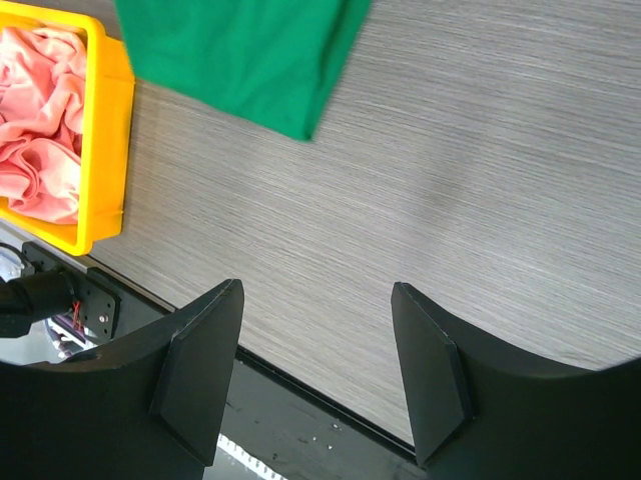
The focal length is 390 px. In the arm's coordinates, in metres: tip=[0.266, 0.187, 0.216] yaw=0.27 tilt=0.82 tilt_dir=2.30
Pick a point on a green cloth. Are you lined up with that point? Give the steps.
Green cloth: pixel (263, 60)
Where the gripper would land if lowered straight down: (422, 228)
Error right in the picture ~ -0.147 m
Error up in the picture ~ 0.147 m
Picture right, in the arm's axes = (cos(yaw), sin(yaw)) = (cos(0.27), sin(0.27)) = (0.964, 0.267)
Picture up, in the arm's axes = (-sin(yaw), cos(yaw)) = (-0.267, 0.964)
Move = error right * picture right + error up * picture up = -0.147 * (0.964, 0.267) + 0.147 * (-0.267, 0.964) = (-0.181, 0.102) m
Target = tip + move = (0.266, 0.187) + (-0.181, 0.102) = (0.085, 0.289) m
Length of the move = sqrt((-0.181)**2 + 0.102**2) = 0.208 m
Lined up (within 0.02 m)? 0.208 >= 0.02, so no
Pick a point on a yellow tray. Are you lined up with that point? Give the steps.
Yellow tray: pixel (110, 77)
Where the gripper would land if lowered straight down: (422, 228)
Error right in the picture ~ -0.311 m
Error up in the picture ~ 0.140 m
Picture right, in the arm's axes = (cos(yaw), sin(yaw)) = (cos(0.27), sin(0.27)) = (0.964, 0.267)
Picture up, in the arm's axes = (-sin(yaw), cos(yaw)) = (-0.267, 0.964)
Move = error right * picture right + error up * picture up = -0.311 * (0.964, 0.267) + 0.140 * (-0.267, 0.964) = (-0.337, 0.052) m
Target = tip + move = (0.266, 0.187) + (-0.337, 0.052) = (-0.071, 0.239) m
Length of the move = sqrt((-0.337)**2 + 0.052**2) = 0.341 m
Lined up (within 0.02 m)? 0.341 >= 0.02, so no
